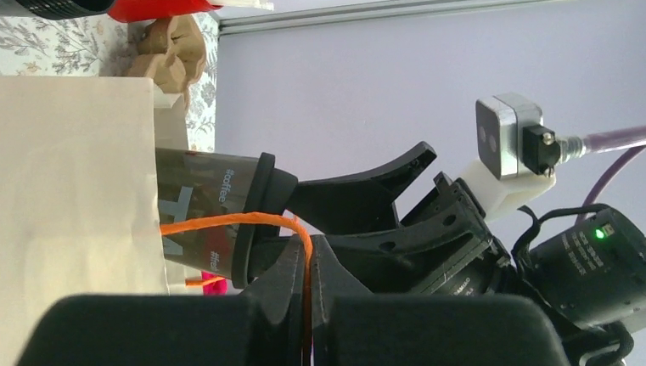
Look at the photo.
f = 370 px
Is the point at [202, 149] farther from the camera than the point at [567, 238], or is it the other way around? point at [202, 149]
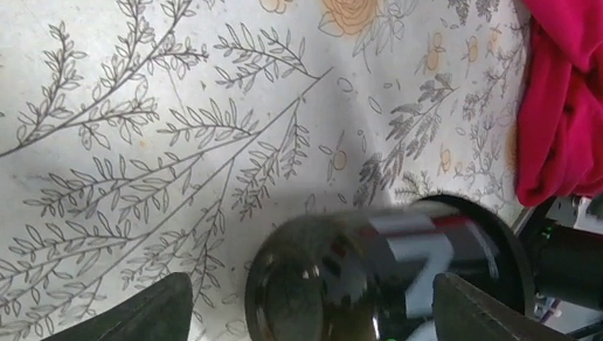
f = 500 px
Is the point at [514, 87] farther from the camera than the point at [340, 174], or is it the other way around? point at [514, 87]
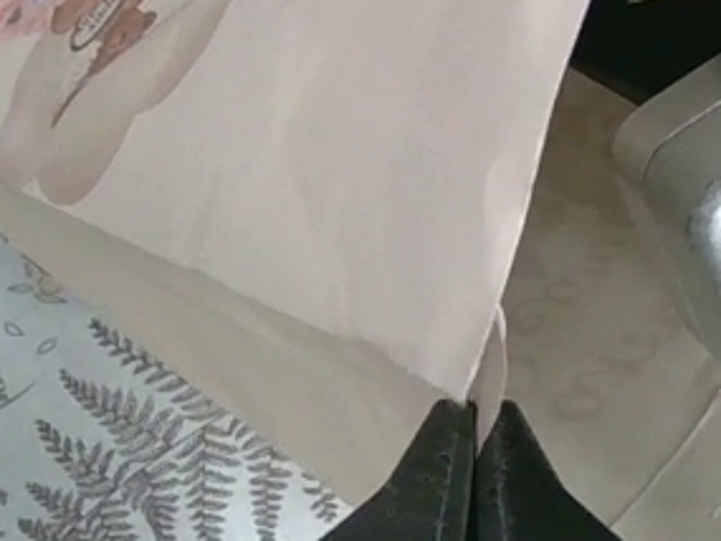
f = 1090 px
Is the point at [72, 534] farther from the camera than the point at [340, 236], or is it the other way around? point at [72, 534]
